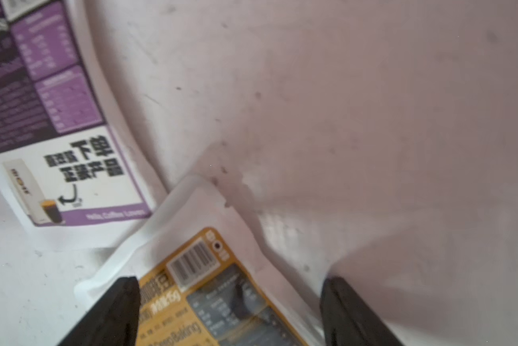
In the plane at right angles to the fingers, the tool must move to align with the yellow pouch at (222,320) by 0.3 inches left and 0.9 inches down.
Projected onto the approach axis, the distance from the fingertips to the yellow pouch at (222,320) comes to 0.2 inches.
